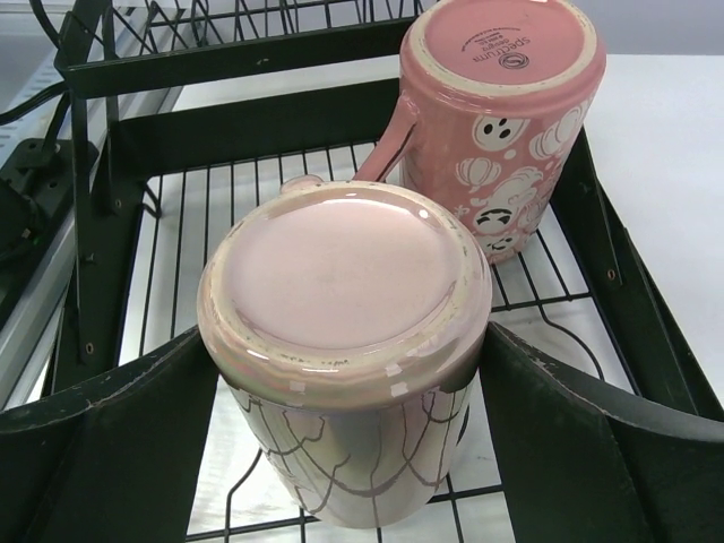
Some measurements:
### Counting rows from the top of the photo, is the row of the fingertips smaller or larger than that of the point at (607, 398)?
smaller

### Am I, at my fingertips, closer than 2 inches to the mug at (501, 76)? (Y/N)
N

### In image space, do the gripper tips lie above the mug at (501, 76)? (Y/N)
N

